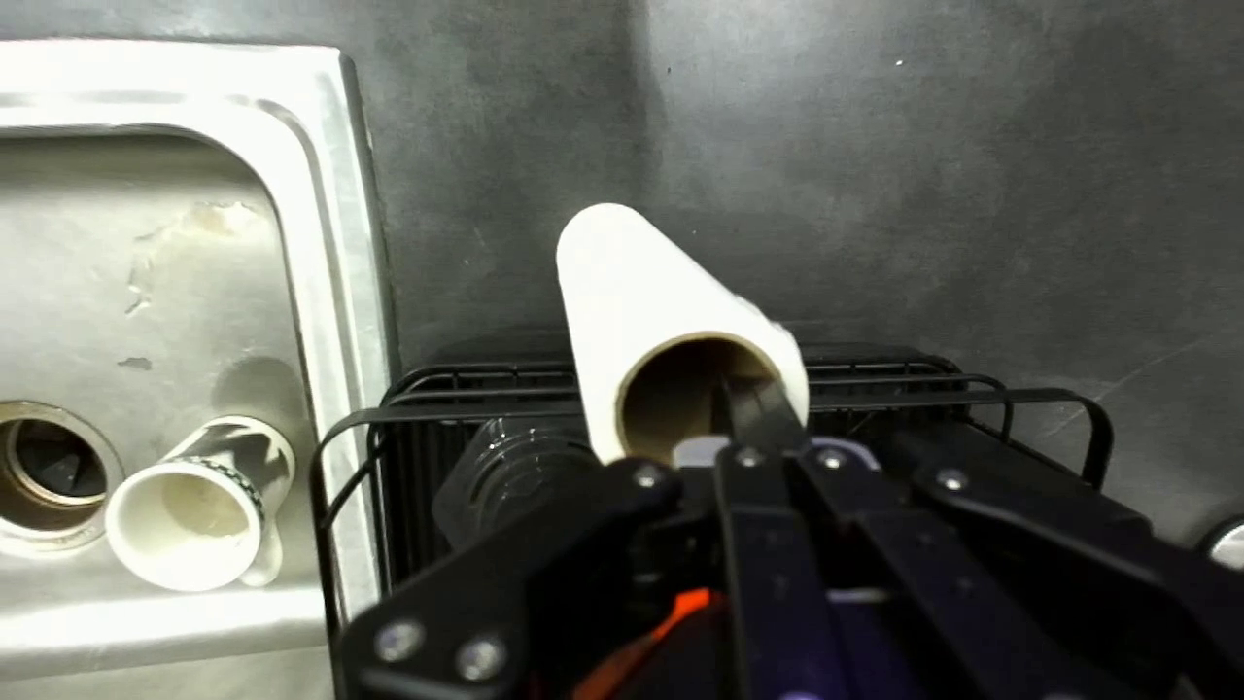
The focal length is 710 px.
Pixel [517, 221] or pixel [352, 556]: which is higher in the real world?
Pixel [352, 556]

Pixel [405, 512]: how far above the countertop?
5.3 centimetres

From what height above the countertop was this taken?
35.8 centimetres

